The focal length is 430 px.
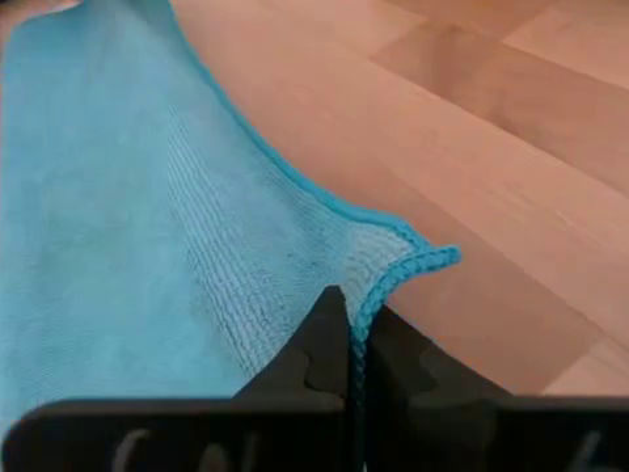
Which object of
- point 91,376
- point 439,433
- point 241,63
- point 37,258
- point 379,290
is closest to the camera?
point 439,433

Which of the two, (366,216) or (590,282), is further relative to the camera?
(366,216)

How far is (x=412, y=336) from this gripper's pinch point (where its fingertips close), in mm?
36

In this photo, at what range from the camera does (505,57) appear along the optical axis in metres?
0.204

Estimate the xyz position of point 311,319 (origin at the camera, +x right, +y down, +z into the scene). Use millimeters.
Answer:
(-1, 16, 81)

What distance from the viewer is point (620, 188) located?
0.145 meters

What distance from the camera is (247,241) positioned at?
0.552ft

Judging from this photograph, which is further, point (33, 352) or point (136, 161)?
point (136, 161)

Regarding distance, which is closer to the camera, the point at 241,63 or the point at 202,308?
the point at 202,308

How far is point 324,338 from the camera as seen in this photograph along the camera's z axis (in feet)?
0.238

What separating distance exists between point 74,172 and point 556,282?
0.766 ft

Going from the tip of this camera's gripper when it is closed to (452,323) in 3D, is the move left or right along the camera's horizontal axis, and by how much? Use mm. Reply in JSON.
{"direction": "right", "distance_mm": 32}

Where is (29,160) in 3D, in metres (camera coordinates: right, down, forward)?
(-0.167, -0.044, 0.247)

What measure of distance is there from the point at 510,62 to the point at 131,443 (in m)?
0.223

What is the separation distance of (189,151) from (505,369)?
16.6 cm

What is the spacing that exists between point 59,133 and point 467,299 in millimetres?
250

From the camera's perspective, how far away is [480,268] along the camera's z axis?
14.2 centimetres

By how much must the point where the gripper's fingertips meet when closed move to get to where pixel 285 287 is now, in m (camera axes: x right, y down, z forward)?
(-0.022, 0.000, 0.042)

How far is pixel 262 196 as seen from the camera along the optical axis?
0.181 meters

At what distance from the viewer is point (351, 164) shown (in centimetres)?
18.7

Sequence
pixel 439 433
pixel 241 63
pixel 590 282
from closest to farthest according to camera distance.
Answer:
pixel 439 433 < pixel 590 282 < pixel 241 63

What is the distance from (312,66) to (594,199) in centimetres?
16.5

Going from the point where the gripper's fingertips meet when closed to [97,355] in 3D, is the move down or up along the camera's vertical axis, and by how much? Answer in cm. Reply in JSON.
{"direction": "down", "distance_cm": 2.7}

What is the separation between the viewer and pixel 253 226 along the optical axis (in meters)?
0.172

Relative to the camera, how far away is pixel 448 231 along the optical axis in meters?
0.154

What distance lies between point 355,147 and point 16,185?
192mm

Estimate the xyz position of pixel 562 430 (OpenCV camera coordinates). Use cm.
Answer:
(2.1, 1.6, 3.5)
